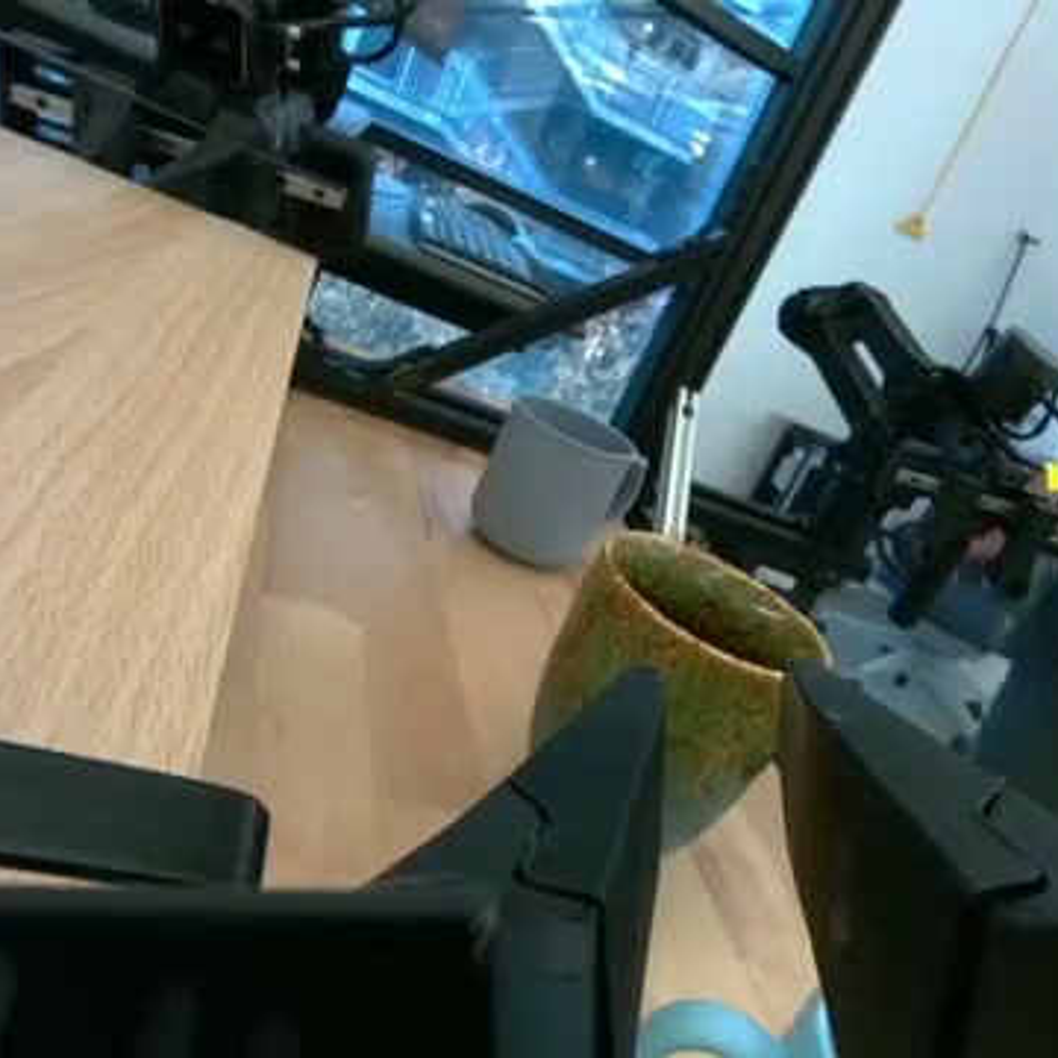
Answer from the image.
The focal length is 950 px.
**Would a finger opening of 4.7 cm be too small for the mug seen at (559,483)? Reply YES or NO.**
YES

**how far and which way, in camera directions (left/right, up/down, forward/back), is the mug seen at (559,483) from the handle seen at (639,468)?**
left 5.2 cm, down 1.5 cm, back 7.5 cm

